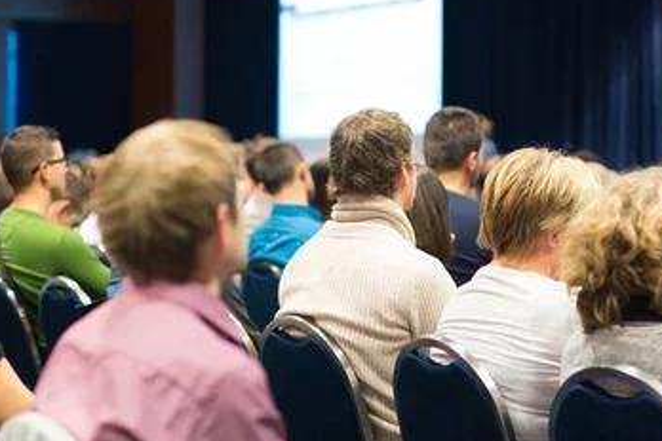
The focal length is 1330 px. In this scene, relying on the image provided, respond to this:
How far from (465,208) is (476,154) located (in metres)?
0.34

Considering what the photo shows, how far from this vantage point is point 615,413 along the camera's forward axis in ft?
7.29

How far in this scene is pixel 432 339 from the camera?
2.58 metres

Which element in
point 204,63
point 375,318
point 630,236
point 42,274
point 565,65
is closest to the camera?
point 630,236

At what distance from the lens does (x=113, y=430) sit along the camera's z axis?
5.00ft

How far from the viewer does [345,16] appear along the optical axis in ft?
44.5

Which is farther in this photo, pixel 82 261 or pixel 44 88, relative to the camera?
pixel 44 88

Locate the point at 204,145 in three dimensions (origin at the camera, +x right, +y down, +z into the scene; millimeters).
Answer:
(-156, -92, 1632)

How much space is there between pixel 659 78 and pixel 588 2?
39.8 inches

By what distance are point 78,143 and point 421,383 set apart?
15.7m

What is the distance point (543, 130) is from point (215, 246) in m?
10.7

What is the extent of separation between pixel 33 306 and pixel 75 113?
13.6m

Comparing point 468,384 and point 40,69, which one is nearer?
point 468,384

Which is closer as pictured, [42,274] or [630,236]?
[630,236]

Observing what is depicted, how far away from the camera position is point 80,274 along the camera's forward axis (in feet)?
15.3

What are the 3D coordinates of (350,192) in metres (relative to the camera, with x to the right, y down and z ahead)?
(0.05, -0.07, 3.37)

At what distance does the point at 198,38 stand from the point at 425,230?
12961 mm

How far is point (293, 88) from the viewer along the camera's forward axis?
14.5 metres

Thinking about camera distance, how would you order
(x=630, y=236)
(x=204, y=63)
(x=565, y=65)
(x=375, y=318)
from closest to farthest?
1. (x=630, y=236)
2. (x=375, y=318)
3. (x=565, y=65)
4. (x=204, y=63)

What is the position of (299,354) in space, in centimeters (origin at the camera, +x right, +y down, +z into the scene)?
(-7, 31, 304)

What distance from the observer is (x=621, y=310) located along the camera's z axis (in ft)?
7.61

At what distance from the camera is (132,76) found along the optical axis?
1745cm

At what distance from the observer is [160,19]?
658 inches
